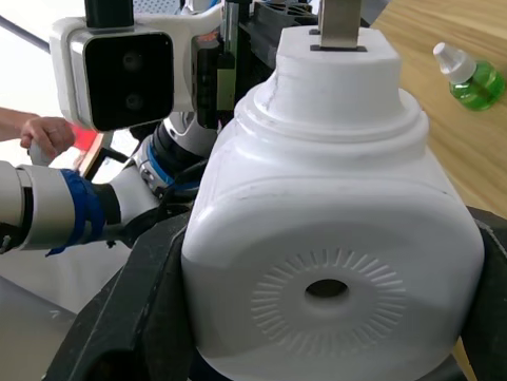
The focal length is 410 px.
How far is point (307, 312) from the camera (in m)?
0.08
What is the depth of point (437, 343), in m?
0.08
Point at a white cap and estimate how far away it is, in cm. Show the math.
Pixel: (456, 63)
Endpoints: (436, 45), (469, 78)
Size in pixels = √((469 - 436)² + (78 - 45)²) = 47 px
Actual size ≈ 4.5 cm
Distance from the camera = focal length × actual size / size in pixels = 410 × 4.5 / 47 = 39.3 cm
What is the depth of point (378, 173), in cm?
7.0
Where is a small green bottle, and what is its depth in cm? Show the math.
Pixel: (478, 84)
Endpoints: (437, 45), (494, 102)
Size in pixels = √((494 - 437)² + (102 - 45)²) = 81 px
Actual size ≈ 7.6 cm
Distance from the camera = focal length × actual size / size in pixels = 410 × 7.6 / 81 = 38.5 cm
